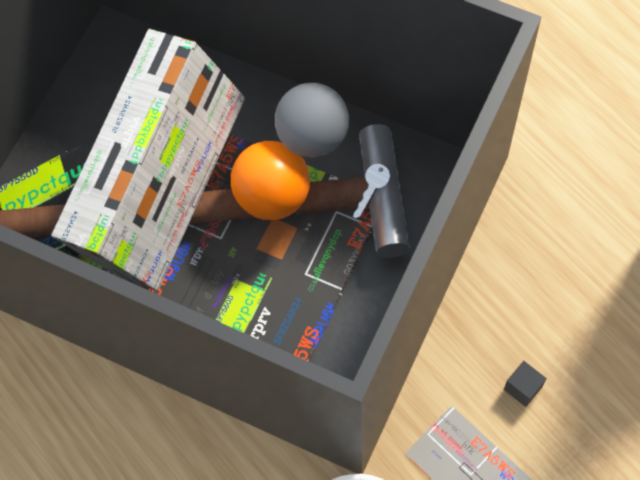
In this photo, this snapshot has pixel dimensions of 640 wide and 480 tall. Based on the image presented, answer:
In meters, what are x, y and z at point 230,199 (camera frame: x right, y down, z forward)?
(-0.072, -0.032, 1.008)

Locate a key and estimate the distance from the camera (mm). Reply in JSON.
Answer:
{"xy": [374, 183], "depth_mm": 1010}

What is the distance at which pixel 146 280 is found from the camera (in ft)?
3.097

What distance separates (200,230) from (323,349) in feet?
0.465

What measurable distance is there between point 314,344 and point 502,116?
0.791 feet

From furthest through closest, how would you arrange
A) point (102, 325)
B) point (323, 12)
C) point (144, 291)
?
1. point (323, 12)
2. point (102, 325)
3. point (144, 291)

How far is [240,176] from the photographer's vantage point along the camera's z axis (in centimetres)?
96.1

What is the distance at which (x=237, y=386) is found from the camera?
0.884 m

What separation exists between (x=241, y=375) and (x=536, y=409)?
0.265 m

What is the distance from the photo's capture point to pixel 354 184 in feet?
3.331

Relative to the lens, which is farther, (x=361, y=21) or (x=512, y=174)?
(x=512, y=174)

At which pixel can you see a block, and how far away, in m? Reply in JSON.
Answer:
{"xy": [524, 383], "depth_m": 0.966}

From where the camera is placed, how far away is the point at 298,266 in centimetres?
101.8

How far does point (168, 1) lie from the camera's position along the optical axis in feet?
3.519

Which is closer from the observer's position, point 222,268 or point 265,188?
point 265,188

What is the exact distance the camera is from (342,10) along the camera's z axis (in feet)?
3.141

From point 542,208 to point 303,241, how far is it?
20.3cm

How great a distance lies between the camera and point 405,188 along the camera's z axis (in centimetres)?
105.8

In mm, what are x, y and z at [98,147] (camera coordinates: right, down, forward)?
(-159, -66, 903)
